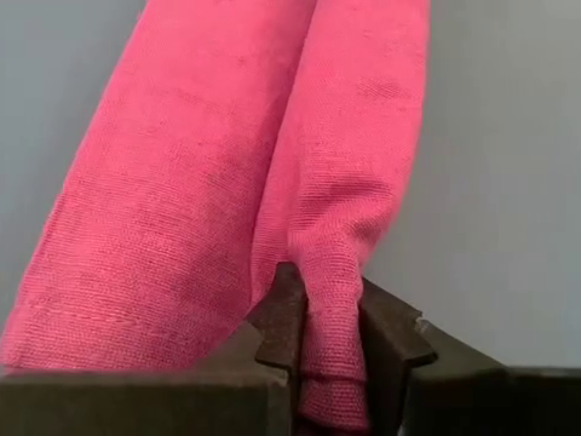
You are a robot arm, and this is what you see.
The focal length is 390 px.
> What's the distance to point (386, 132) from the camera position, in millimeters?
106
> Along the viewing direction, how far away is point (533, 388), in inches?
1.4
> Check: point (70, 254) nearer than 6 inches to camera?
Yes.
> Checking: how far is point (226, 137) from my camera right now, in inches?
5.1
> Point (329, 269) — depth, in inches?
3.4
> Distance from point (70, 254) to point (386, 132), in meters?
0.092
